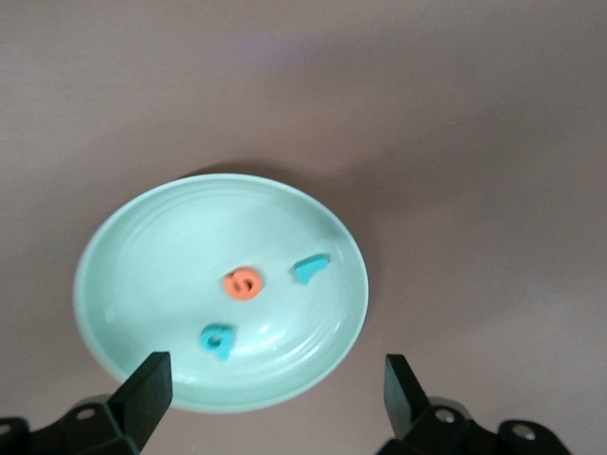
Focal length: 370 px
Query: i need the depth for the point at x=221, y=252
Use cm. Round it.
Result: about 26 cm
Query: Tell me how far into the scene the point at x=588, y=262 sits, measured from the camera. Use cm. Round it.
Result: about 31 cm
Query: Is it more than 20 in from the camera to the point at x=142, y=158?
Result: no
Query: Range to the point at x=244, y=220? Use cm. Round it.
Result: about 25 cm
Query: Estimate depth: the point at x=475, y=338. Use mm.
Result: about 334 mm
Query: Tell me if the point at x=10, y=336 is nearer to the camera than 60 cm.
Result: yes
